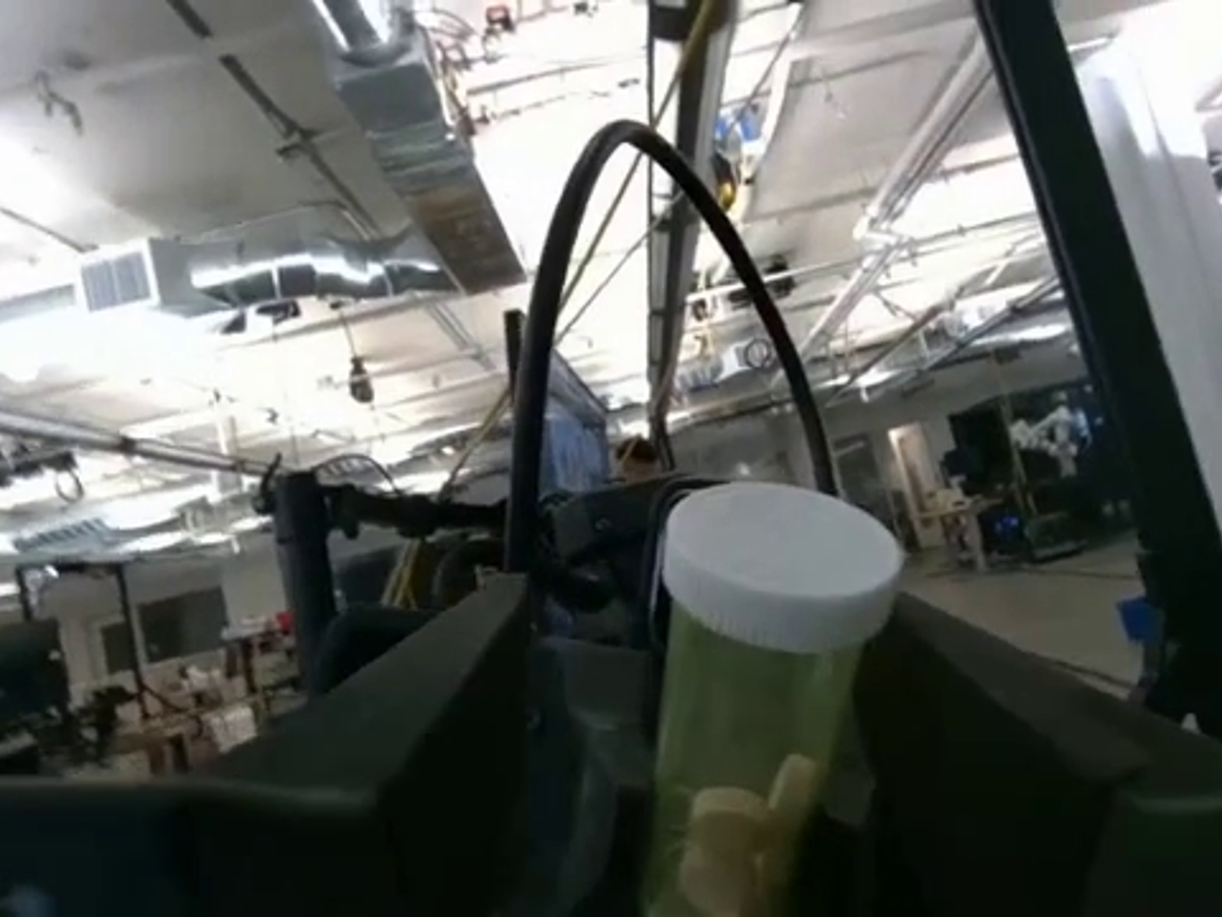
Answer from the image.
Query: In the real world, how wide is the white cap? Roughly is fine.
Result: Around 24 millimeters.
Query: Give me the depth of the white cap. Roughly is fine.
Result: Around 90 millimeters.
